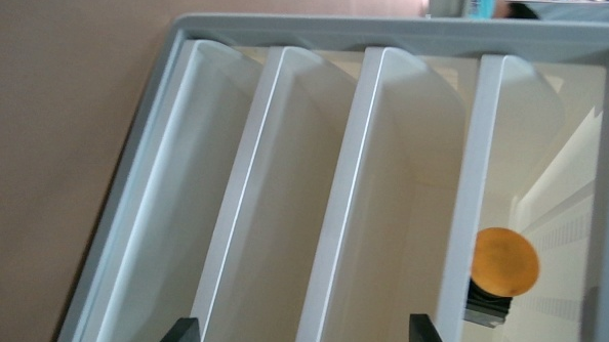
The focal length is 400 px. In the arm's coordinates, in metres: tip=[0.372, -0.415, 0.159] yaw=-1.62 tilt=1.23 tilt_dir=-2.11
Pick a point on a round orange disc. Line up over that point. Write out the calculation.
Round orange disc: pixel (503, 262)
Going straight down, the gripper lands at: (30, 238)
Gap right in the image ≈ 0.086 m
Gap up in the image ≈ -0.013 m
Image right, in the arm's axes = (cos(yaw), sin(yaw)) = (cos(-1.62), sin(-1.62)) = (-0.049, -0.999)
Image up, in the arm's axes = (-sin(yaw), cos(yaw)) = (0.999, -0.049)
Move = gap right × image right + gap up × image up = 0.086 × (-0.049, -0.999) + (-0.013) × (0.999, -0.049) = (-0.017, -0.085) m
Target = tip + move = (0.372, -0.415) + (-0.017, -0.085) = (0.355, -0.500) m
Length of the move = √((-0.017)² + (-0.085)²) = 0.087 m
Lined up before the move (within 0.02 m)? 0.087 ≥ 0.02, so no
